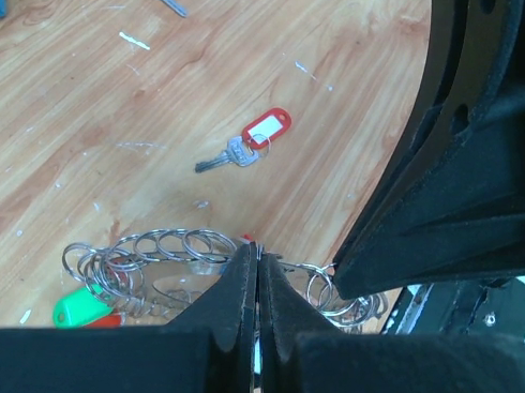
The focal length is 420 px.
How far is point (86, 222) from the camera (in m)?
0.28
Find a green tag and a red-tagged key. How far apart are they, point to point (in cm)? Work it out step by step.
Green tag: at (77, 308), depth ≈ 26.5 cm
Red-tagged key: at (272, 123), depth ≈ 34.6 cm
Difference across the image ≈ 18.4 cm
Depth difference = 34.6 - 26.5 = 8.1 cm
Total distance = √(difference across the image² + depth difference²) = √(18.4² + 8.1²) = 20.1 cm
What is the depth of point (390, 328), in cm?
32.8
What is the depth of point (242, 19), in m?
0.37
